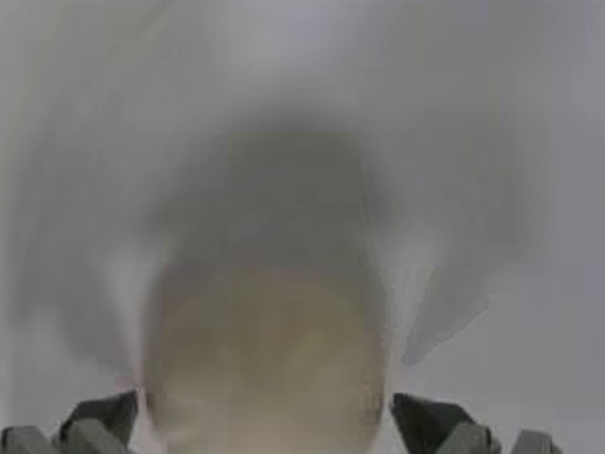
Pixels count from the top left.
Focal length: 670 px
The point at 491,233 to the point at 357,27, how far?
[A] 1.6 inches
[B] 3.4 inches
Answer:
[B] 3.4 inches
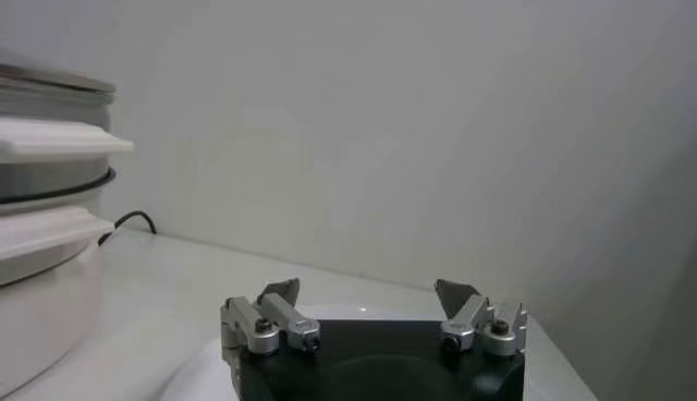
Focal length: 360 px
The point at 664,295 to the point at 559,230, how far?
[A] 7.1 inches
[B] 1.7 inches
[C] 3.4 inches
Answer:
[A] 7.1 inches
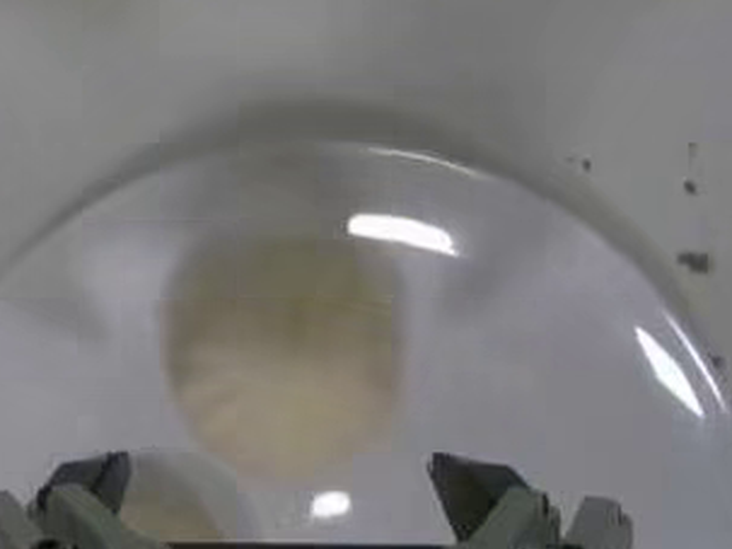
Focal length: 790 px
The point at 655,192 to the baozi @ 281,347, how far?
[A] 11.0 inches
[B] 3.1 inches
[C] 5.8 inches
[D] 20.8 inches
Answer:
[C] 5.8 inches
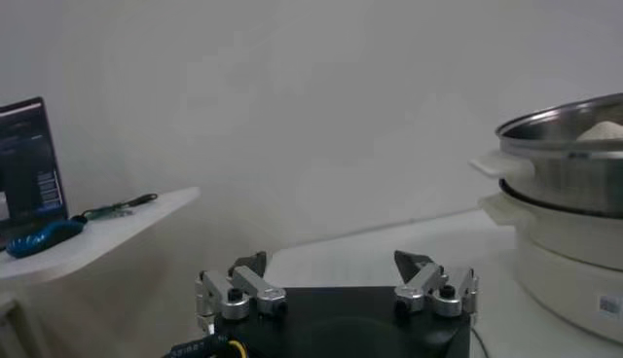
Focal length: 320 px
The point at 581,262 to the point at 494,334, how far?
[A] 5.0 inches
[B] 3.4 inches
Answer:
[A] 5.0 inches
